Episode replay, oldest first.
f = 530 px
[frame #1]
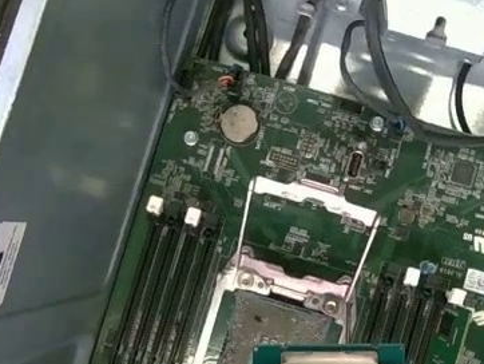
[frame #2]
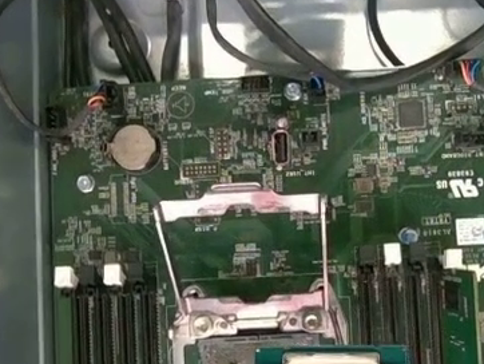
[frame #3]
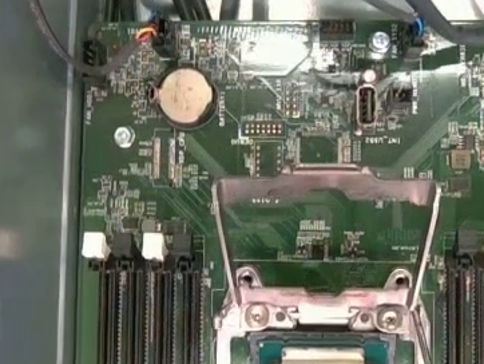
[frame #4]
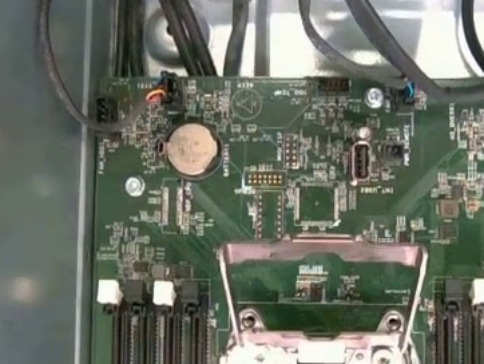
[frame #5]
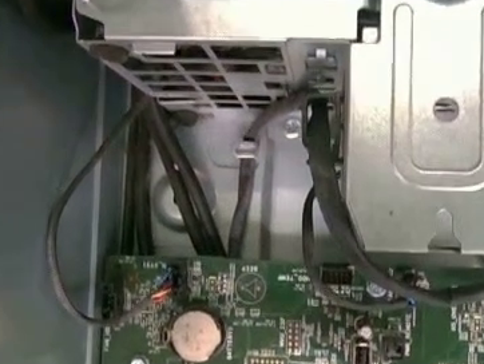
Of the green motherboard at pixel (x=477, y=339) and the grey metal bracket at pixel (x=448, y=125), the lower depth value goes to the grey metal bracket.
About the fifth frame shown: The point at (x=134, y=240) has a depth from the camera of 9.3 inches.
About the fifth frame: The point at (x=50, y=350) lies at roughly 7.4 inches from the camera.
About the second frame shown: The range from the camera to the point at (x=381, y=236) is 8.9 inches.
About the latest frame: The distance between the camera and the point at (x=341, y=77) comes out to 6.0 inches.
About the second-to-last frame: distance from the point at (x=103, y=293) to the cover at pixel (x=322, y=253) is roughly 3.2 inches
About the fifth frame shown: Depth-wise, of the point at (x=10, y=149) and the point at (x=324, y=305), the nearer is the point at (x=10, y=149).
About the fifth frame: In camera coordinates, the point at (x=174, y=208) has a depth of 9.3 inches.
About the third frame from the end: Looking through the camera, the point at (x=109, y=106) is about 8.1 inches away.
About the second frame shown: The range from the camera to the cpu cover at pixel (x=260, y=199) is 9.1 inches.
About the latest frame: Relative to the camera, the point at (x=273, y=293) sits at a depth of 8.3 inches.
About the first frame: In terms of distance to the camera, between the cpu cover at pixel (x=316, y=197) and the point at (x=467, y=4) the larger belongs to the cpu cover at pixel (x=316, y=197).
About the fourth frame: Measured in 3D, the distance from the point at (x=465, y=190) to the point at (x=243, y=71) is 4.1 inches.
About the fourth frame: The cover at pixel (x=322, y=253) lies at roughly 7.8 inches from the camera.
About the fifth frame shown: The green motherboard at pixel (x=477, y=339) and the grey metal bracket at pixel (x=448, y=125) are 4.4 inches apart.
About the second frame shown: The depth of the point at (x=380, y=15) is 9.7 inches.
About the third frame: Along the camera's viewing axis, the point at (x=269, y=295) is 7.4 inches out.
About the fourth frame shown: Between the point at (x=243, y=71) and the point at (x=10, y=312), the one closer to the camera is the point at (x=10, y=312).
